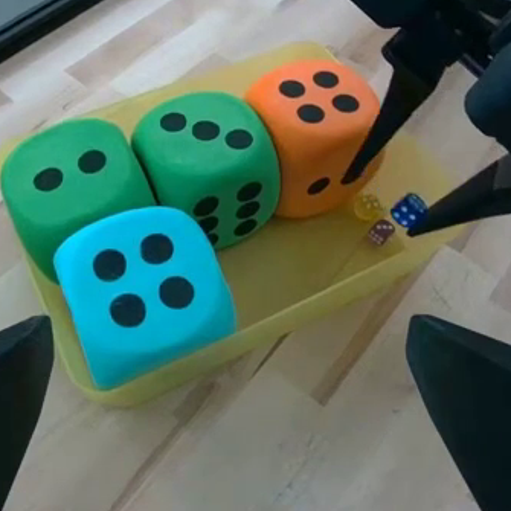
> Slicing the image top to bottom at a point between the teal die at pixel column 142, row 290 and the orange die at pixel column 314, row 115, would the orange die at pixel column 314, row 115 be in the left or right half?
right
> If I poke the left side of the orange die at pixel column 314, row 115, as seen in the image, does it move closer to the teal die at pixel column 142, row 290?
no
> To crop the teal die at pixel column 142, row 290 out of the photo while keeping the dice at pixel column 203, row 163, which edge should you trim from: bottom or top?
bottom
